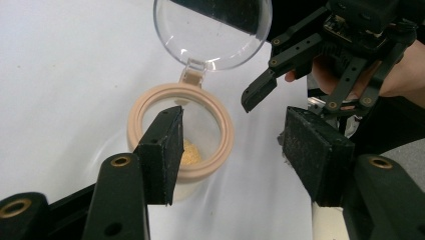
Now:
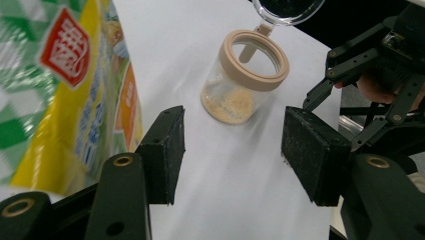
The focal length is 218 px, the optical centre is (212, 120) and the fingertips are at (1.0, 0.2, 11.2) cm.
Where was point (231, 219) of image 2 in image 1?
out of view
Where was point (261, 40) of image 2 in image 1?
[190, 94]
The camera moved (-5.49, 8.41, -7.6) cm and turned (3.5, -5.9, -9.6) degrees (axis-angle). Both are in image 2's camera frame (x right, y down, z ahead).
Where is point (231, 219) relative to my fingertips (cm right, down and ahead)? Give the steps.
Match in image 1: out of view, so can't triangulate
Depth by eye ≈ 23.4 cm
Right of the camera = (x − centre x) × depth / focal length = (231 − 212) × 23.4 / 218 = 2.0 cm
Down from the camera = (y − centre y) × depth / focal length = (219 − 120) × 23.4 / 218 = 10.6 cm
From the fingertips = (right, down, depth) − fingertips = (2.0, 10.6, 23.4) − (1.0, 0.2, 11.2) = (1.0, 10.4, 12.2) cm
Between the fingers? no
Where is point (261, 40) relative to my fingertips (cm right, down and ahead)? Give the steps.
Match in image 1: (190, 94)
Lens distortion: small
With the camera's turn undone = (190, 94) rotated by (-3.5, 5.9, 9.6) degrees = (216, 106)
Disparity in y = 106 − 40 = 66 px
Pixels from centre = 106 − 120 = -14 px
Depth = (focal length × move down − pixels from centre × move ahead) / disparity = (218 × 8.41 − (-14) × (-7.6)) / 66 = (1833.38 − 106.4) / 66 = 1726.98 / 66 = 26.2 cm
Right of the camera = (x − centre x) × depth / focal length = (261 − 212) × 26.2 / 218 = 5.9 cm
Down from the camera = (y − centre y) × depth / focal length = (40 − 120) × 26.2 / 218 = -9.6 cm
From the fingertips = (right, down, depth) − fingertips = (5.9, -9.6, 26.2) − (1.0, 0.2, 11.2) = (4.9, -9.8, 15.0) cm
Between the fingers? no
